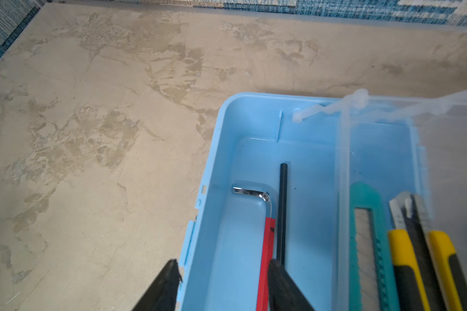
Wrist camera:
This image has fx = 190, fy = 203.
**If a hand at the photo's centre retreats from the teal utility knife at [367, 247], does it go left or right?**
left

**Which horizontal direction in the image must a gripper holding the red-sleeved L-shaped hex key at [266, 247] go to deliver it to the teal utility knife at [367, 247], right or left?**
right

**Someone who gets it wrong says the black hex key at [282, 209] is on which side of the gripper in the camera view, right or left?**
left

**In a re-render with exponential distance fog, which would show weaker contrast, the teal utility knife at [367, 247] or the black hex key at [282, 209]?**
the black hex key

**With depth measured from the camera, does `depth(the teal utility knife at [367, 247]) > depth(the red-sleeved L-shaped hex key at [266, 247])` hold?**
no

